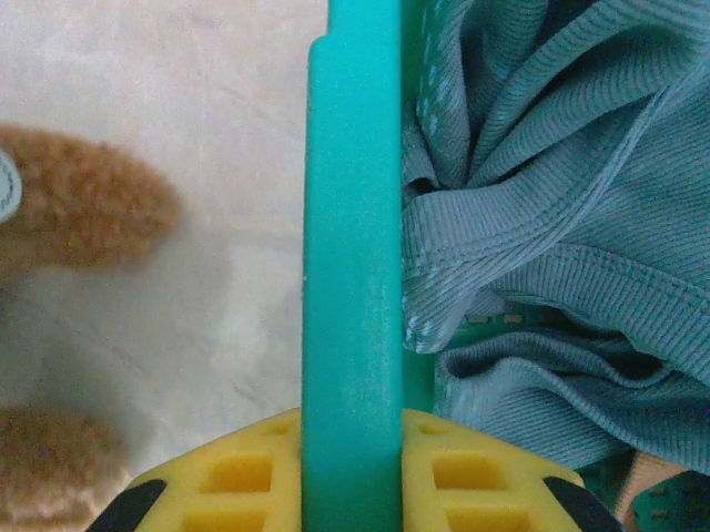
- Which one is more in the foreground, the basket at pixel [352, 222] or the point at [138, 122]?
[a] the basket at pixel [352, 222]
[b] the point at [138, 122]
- [a] the basket at pixel [352, 222]
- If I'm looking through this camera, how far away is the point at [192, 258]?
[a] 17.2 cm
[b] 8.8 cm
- [a] 17.2 cm
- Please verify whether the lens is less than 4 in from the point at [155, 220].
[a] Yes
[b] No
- [b] No
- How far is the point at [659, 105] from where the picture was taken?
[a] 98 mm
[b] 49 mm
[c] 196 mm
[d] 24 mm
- [a] 98 mm
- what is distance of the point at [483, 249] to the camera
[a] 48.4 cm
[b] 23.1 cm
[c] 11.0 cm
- [c] 11.0 cm
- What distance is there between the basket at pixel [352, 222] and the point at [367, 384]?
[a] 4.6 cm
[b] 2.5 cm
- [b] 2.5 cm
